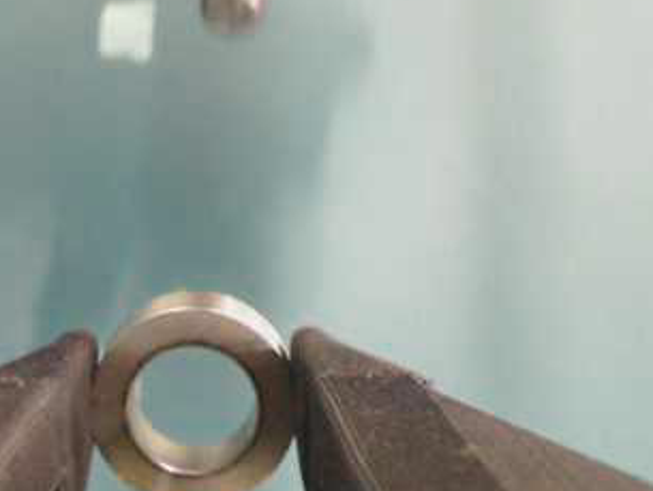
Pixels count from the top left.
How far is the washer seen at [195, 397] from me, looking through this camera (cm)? 22.8 cm
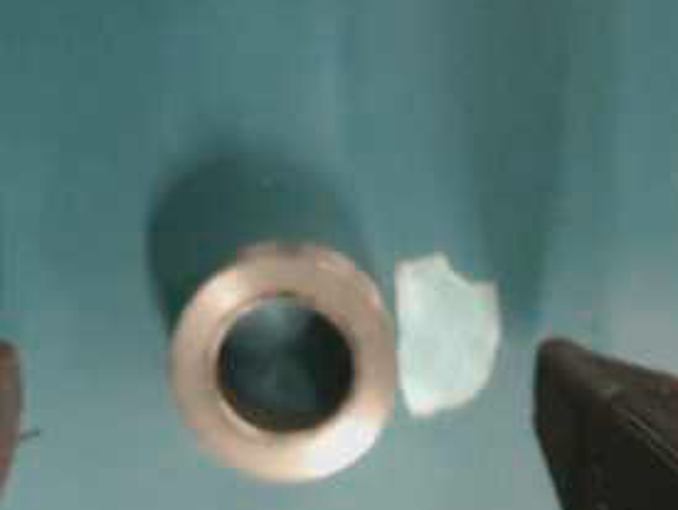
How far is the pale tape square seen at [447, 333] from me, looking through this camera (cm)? 18.0 cm
